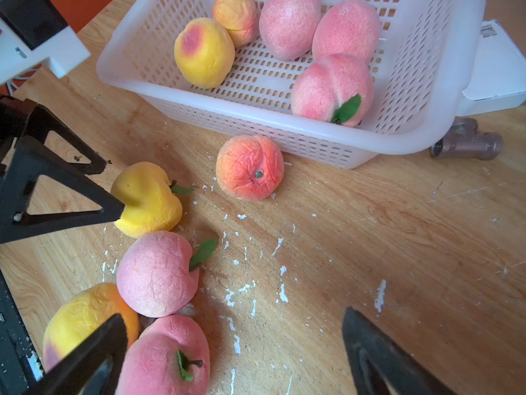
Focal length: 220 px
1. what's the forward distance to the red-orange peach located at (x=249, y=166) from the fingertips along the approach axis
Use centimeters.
14.7
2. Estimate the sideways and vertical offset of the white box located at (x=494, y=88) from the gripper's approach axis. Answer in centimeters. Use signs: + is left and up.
-27.0, 7.7
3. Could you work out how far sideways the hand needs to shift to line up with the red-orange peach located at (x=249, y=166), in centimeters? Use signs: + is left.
-1.3
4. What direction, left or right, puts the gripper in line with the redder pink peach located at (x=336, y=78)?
right
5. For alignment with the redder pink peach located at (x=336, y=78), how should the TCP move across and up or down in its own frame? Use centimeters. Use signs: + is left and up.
-9.5, 8.5
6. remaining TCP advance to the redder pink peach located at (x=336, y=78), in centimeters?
17.7
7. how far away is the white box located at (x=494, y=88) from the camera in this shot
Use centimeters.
23.4
